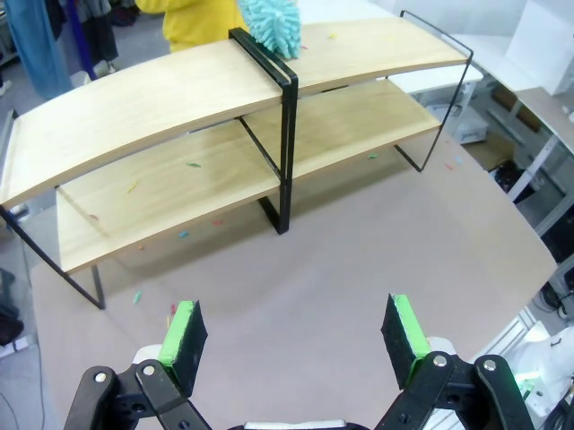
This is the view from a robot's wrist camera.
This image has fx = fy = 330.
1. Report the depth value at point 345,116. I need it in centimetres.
65.1 centimetres
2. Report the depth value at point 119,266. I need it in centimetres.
61.8 centimetres
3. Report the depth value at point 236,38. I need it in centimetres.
45.5 centimetres
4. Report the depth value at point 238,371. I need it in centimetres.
52.4 centimetres
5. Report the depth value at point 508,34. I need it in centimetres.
207.4 centimetres
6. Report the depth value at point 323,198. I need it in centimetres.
73.3 centimetres
